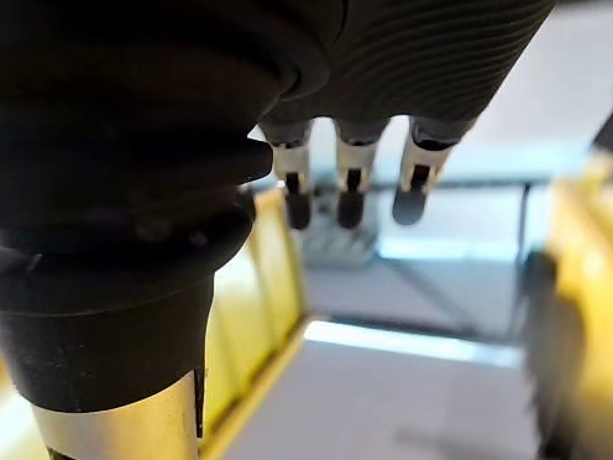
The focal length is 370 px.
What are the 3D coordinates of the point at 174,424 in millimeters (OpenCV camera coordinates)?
(-29, 43, 79)

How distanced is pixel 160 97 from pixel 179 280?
0.027 meters

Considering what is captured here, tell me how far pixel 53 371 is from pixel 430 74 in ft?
0.300

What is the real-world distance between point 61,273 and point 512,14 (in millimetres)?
82

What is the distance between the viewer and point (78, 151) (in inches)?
1.92

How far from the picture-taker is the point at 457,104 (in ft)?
0.297

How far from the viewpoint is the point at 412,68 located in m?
0.077

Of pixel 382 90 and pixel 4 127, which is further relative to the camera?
pixel 382 90

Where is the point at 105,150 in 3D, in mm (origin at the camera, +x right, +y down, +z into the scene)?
(-26, -10, 50)

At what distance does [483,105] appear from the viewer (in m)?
0.096

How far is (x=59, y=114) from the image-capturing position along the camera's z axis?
46 mm

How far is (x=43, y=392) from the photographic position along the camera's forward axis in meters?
0.067

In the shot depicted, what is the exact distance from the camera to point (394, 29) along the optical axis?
67mm

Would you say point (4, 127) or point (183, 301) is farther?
point (183, 301)

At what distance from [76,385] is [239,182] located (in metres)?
0.048

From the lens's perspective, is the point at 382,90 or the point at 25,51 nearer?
the point at 25,51

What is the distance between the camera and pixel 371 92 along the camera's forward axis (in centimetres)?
8.6

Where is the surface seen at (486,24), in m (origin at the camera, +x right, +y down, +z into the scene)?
(0.031, -0.035, 0.068)

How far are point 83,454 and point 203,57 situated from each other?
0.079 meters

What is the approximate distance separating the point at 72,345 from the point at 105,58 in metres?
0.047

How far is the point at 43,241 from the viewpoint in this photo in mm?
54
